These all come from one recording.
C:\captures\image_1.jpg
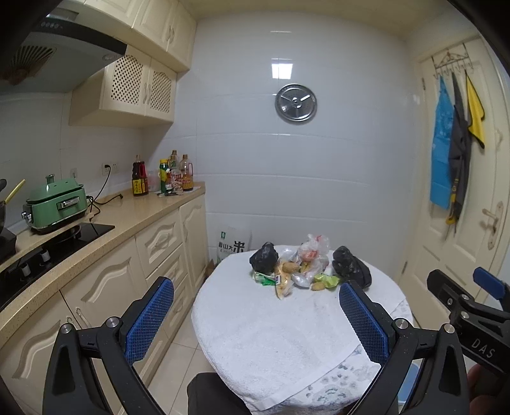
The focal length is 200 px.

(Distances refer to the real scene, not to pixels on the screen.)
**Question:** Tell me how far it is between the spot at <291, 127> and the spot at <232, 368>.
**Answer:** ~143 cm

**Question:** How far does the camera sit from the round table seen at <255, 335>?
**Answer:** ~40 cm

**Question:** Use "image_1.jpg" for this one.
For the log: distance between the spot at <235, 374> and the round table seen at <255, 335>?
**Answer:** ~12 cm

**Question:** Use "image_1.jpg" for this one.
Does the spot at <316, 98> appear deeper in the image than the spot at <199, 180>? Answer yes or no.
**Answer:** no

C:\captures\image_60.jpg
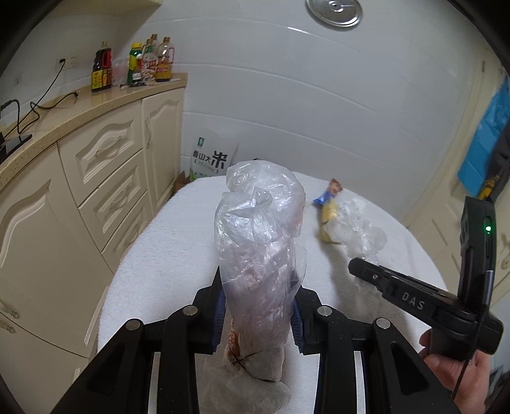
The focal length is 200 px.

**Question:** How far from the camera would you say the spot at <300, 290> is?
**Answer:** ~9 cm

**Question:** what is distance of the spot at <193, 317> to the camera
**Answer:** ~7 cm

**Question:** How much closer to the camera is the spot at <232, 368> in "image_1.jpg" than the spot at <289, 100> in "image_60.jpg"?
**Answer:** 59 cm

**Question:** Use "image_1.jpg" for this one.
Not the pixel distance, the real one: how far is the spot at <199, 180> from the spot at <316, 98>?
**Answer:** ~116 cm

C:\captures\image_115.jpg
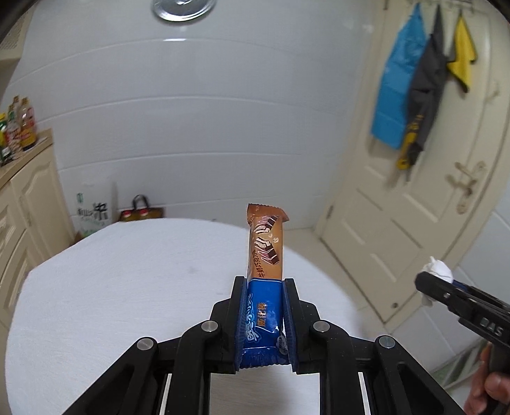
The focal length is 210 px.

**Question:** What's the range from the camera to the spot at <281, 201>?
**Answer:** ~113 cm

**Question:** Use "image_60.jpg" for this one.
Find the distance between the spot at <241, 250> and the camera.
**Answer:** ~9 cm

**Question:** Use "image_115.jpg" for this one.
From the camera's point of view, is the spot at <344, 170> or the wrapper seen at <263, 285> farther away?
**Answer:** the spot at <344, 170>

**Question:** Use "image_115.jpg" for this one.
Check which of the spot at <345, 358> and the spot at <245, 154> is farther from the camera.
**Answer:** the spot at <245, 154>

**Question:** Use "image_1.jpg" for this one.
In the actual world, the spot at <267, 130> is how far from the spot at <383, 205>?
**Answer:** ~106 cm

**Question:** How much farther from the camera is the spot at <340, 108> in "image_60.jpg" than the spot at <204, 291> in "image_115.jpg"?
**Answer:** 62 cm

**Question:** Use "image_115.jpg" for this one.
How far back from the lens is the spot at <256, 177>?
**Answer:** ~101 cm

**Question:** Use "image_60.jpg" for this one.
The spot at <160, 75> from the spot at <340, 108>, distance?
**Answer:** ~92 cm

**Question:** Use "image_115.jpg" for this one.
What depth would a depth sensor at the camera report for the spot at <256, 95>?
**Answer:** ~79 cm

